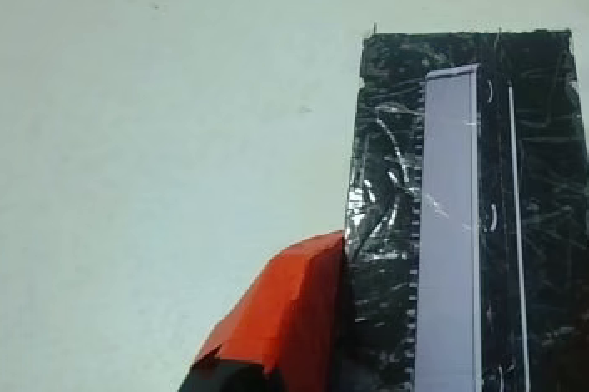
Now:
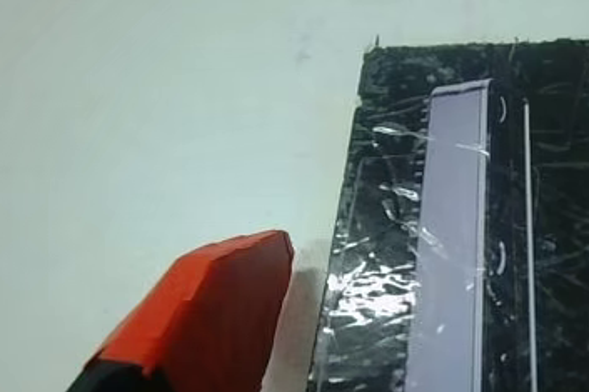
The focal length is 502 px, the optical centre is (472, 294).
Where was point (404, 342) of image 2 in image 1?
[414, 288]
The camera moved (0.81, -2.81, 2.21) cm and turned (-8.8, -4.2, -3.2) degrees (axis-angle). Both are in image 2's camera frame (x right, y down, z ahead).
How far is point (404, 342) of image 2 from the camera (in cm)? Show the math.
In image 1: (414, 288)
Lens distortion: small
Corrected for the turn = (414, 288) rotated by (8.8, 4.2, 3.2) degrees = (453, 208)
Shift in y = 208 − 342 = -134 px
Pixels from centre = 208 − 294 = -86 px
Depth = (focal length × move down − pixels from centre × move ahead) / shift = (502 × (-2.81) − (-86) × 2.21) / (-134) = (-1410.62 − (-190.06)) / (-134) = -1220.56 / (-134) = 9.1 cm
